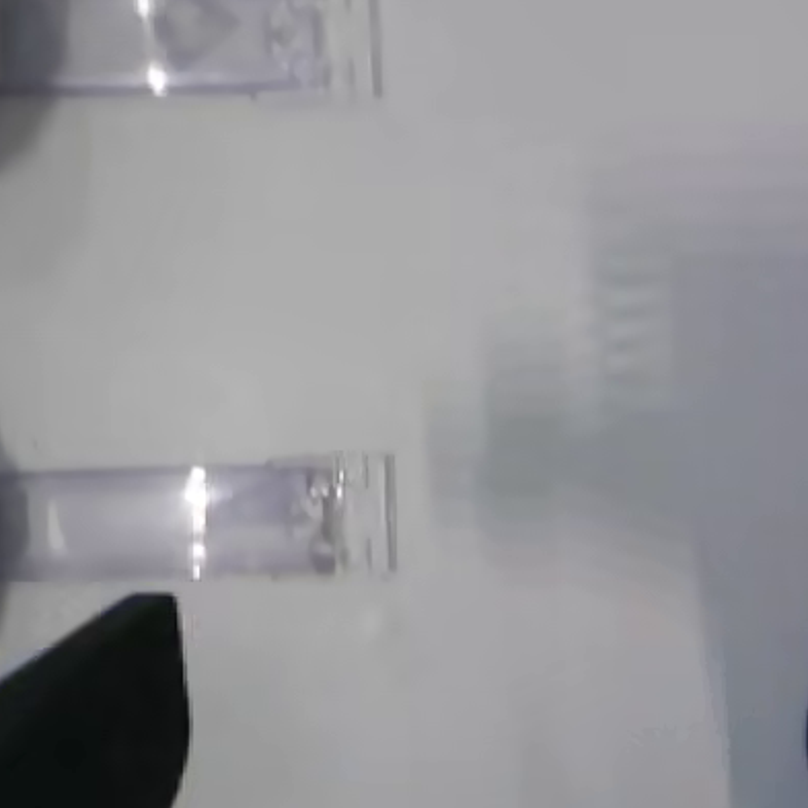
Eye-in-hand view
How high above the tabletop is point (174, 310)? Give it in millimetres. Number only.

0

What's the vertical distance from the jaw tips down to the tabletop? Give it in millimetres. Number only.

186

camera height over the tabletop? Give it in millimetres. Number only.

305

